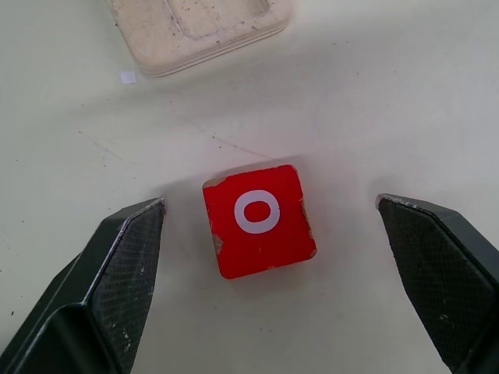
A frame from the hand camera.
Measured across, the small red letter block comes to 0.028m.
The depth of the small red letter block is 0.092m.
